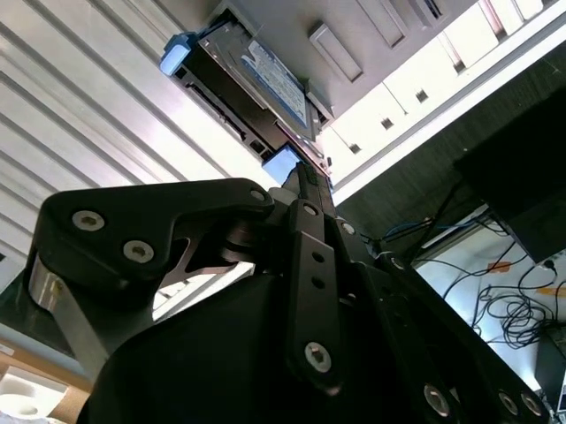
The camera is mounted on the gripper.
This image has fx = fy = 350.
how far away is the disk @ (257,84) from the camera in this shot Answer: 19.8 centimetres.
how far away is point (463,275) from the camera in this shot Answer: 138.1 centimetres.
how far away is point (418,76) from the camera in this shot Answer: 32.2 centimetres.
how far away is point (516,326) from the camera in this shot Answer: 155.0 centimetres.
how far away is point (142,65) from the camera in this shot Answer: 32.1 centimetres.
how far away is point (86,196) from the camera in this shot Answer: 8.1 centimetres.
